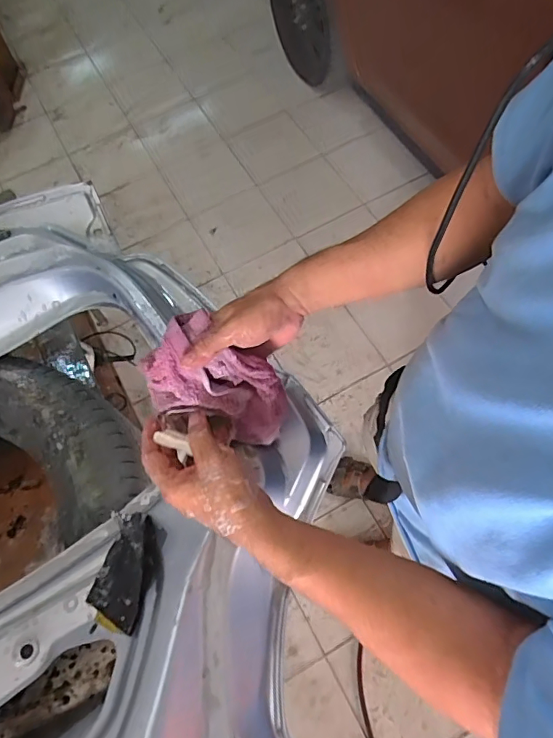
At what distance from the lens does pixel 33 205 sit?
74.6 cm

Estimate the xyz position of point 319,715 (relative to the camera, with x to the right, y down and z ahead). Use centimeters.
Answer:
(10.9, 86.8, 123.2)

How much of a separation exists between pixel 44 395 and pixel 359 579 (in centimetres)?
54.2

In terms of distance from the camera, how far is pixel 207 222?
6.014ft

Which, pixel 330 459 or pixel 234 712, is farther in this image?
pixel 330 459

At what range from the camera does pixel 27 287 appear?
0.72m

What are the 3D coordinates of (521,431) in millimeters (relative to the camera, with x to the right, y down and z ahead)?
(135, 34, 271)

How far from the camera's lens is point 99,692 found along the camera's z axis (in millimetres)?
552

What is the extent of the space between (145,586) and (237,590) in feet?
0.33

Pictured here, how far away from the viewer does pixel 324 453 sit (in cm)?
57.4

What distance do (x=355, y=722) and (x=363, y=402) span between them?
835mm

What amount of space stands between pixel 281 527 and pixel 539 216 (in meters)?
0.31

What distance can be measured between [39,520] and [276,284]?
64.7cm

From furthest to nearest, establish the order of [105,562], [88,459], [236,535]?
[88,459] > [105,562] > [236,535]

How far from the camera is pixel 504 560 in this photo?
29.3cm

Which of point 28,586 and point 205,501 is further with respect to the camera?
point 28,586

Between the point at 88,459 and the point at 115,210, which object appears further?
the point at 115,210

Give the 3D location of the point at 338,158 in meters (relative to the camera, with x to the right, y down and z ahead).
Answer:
(0.248, -0.844, 1.972)

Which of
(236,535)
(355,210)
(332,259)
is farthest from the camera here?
(355,210)

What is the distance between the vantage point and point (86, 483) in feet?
2.19

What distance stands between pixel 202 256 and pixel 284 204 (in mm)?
391

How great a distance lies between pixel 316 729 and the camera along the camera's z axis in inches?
48.20

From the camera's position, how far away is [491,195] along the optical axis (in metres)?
0.45
